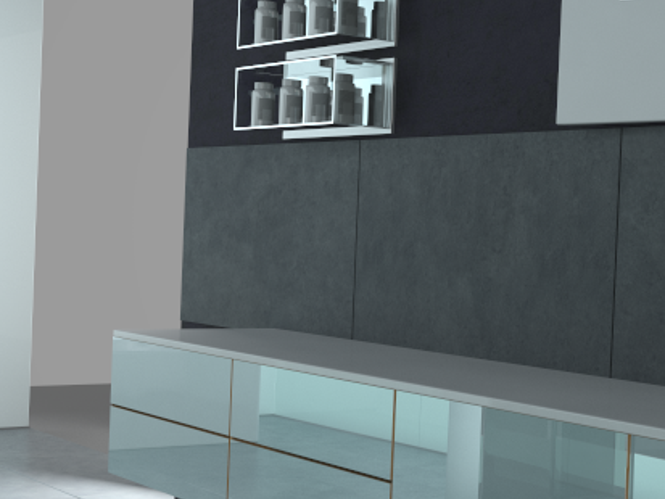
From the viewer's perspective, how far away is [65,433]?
10301 mm

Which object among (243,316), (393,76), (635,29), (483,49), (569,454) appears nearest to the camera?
(569,454)

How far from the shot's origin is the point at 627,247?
14.1 ft

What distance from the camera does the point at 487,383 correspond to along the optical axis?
405 centimetres

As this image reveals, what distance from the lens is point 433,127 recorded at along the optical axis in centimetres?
517

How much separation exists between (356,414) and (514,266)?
0.87 metres

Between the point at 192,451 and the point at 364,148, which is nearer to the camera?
the point at 192,451

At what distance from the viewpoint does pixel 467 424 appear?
149 inches

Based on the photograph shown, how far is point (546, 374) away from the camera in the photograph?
441 cm

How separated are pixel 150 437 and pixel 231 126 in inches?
65.2

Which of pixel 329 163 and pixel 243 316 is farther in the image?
pixel 243 316

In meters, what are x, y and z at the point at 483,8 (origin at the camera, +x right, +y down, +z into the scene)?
(0.53, -0.84, 4.95)

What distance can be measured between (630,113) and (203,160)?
2782 millimetres

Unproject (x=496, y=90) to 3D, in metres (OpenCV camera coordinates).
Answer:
(0.56, -0.54, 4.88)

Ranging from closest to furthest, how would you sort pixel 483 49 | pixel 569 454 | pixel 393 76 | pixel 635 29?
1. pixel 569 454
2. pixel 635 29
3. pixel 483 49
4. pixel 393 76

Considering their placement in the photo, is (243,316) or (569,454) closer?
(569,454)

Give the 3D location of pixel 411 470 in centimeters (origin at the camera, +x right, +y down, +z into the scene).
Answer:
(22, 62, 399)

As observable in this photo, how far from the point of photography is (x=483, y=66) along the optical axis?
4940mm

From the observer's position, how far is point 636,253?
4272mm

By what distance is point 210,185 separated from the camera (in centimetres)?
651

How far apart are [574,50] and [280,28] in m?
1.86

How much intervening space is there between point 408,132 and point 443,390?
1638 millimetres

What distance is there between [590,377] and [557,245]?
466 millimetres
